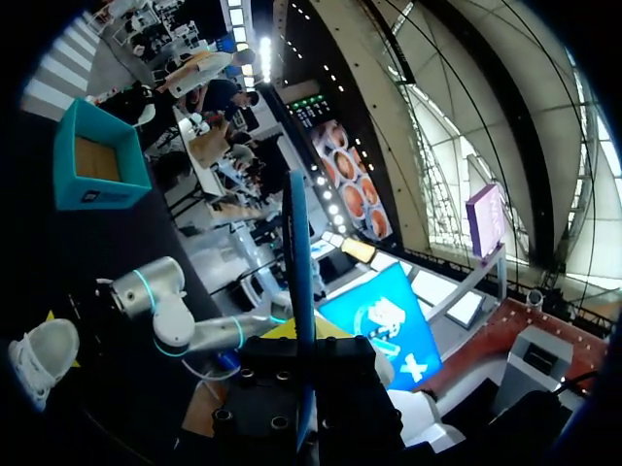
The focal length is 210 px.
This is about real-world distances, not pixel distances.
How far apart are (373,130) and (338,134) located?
131.7 centimetres

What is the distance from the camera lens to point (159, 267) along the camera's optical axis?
0.374 meters

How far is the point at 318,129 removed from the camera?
6.420 metres

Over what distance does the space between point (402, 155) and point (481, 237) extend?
5008 millimetres

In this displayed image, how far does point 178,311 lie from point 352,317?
1.139 metres

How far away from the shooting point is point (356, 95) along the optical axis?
5298 mm

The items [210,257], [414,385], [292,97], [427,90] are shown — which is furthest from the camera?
[292,97]

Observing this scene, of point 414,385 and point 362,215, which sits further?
point 362,215

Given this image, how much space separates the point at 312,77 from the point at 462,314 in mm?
8252

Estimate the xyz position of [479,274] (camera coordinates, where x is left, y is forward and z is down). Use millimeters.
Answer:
(-1799, 1597, 385)

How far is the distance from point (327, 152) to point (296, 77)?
3.277 meters

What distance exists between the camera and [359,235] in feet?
22.008

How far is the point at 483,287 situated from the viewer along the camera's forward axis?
2347mm

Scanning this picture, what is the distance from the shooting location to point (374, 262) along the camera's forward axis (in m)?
4.801

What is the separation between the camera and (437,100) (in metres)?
4.006

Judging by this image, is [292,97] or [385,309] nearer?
[385,309]

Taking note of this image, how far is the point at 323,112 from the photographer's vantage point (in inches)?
249.66

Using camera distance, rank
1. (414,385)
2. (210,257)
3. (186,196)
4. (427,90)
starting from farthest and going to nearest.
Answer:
(427,90) > (210,257) > (186,196) > (414,385)

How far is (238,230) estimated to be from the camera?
86.04 inches

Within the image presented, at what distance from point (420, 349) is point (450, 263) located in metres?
3.941

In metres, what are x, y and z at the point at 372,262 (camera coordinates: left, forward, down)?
(-1.546, 4.837, 0.604)

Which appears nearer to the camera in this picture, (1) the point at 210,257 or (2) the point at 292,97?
(1) the point at 210,257

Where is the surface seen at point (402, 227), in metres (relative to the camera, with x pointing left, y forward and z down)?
(-3.037, 6.203, -0.332)
